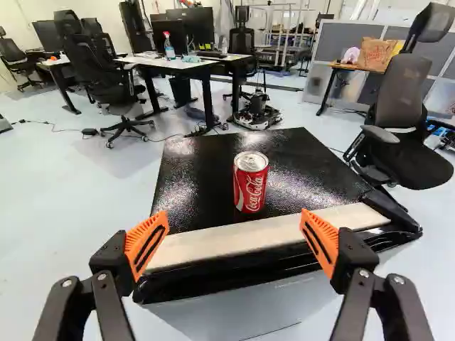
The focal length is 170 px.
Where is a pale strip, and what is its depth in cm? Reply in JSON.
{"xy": [276, 231], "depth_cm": 28.6}
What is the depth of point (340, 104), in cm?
299.2
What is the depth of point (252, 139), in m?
0.527
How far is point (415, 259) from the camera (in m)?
1.023
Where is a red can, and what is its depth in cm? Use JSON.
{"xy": [252, 185], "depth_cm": 26.6}
